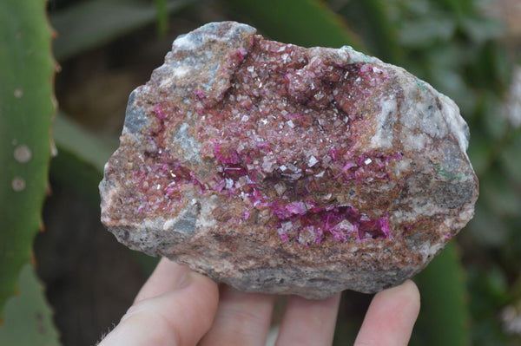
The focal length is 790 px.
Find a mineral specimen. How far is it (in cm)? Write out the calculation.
Pixel: (287, 165)
Endpoints: (118, 149), (475, 186)
Size in the image = sqrt((475 - 118)^2 + (186 - 149)^2) = 359 px
True size: about 10.6 cm
Depth = focal length * true size / size in the image = 790 * 10.6 / 359 = 23.3 cm
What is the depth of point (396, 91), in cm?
22.8
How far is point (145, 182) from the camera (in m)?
0.237
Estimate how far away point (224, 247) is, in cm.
23.8
